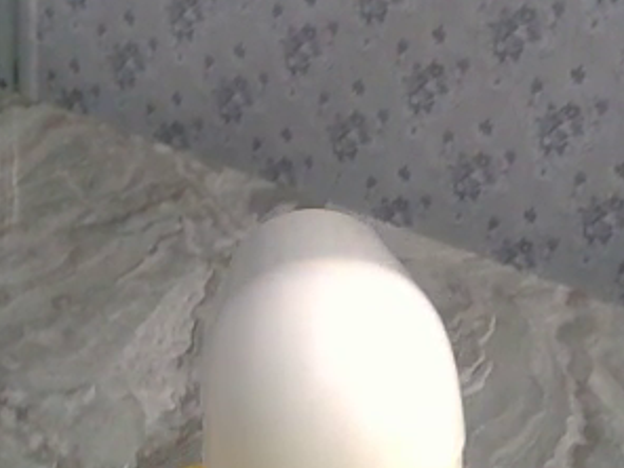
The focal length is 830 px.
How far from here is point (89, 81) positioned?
82.7 cm

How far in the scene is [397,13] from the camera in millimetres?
681

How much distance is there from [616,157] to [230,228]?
315 mm

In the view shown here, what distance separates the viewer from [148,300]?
1.804ft

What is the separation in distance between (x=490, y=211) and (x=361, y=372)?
68.0 cm

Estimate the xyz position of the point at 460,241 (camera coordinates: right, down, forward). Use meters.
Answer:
(0.135, 0.006, 0.748)

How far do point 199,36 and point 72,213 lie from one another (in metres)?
0.23

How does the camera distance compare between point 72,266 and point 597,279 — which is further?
point 597,279

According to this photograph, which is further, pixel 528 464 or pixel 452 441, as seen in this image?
pixel 528 464

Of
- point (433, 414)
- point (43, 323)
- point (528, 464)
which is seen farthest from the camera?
point (43, 323)

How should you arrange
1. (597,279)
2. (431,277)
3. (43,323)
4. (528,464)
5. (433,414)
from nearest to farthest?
(433,414)
(528,464)
(43,323)
(431,277)
(597,279)

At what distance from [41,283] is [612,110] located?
44.8 centimetres

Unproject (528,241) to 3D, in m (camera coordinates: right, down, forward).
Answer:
(0.190, 0.006, 0.724)

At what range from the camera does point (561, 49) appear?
64.4 cm

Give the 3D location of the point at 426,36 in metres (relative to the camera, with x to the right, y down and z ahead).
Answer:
(0.095, -0.163, 0.681)

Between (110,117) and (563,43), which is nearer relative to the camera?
(563,43)

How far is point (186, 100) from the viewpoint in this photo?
794 millimetres

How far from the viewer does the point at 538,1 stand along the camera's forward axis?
2.084 ft

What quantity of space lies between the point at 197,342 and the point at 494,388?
0.629 feet

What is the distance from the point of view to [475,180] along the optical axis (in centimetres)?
71.8

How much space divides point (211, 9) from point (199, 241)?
0.24 meters

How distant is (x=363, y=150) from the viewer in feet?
2.45

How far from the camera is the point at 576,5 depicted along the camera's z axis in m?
0.63
